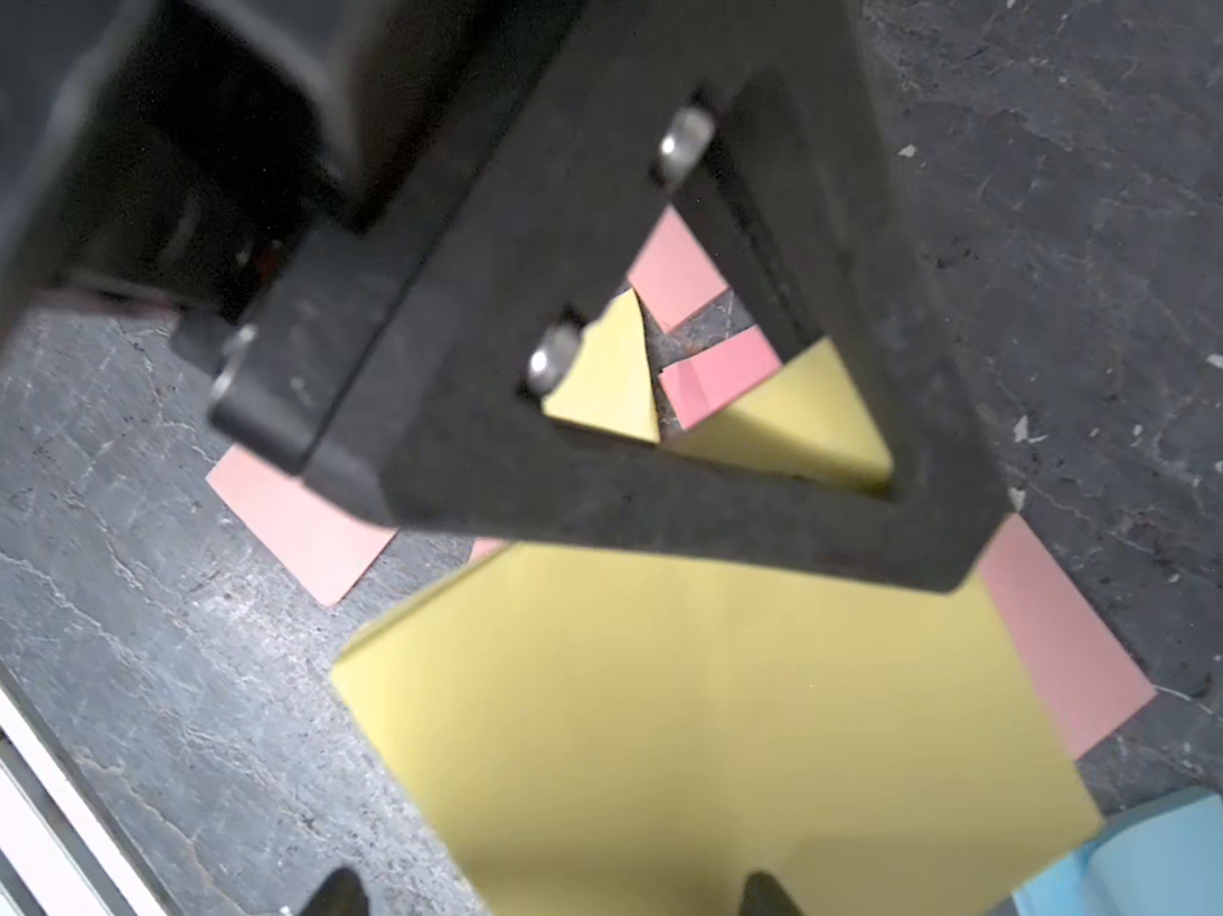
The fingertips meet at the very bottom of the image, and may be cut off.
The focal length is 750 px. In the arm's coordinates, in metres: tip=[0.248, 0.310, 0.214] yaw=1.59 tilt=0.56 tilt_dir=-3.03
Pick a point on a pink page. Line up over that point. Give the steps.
Pink page: pixel (327, 546)
Spot straight below the gripper: (565, 905)
Offset right in the image ≈ -0.108 m
Offset up in the image ≈ 0.042 m
Image right, in the arm's axes = (cos(yaw), sin(yaw)) = (cos(1.59), sin(1.59)) = (-0.019, 1.000)
Image up, in the arm's axes = (-sin(yaw), cos(yaw)) = (-1.000, -0.019)
Move = offset right * image right + offset up * image up = -0.108 * (-0.019, 1.000) + 0.042 * (-1.000, -0.019) = (-0.040, -0.109) m
Goal = tip + move = (0.248, 0.310) + (-0.040, -0.109) = (0.208, 0.201) m
Distance to move = sqrt((-0.040)^2 + (-0.109)^2) = 0.116 m
Already lined up (within 0.02 m)? 0.116 >= 0.02, so no
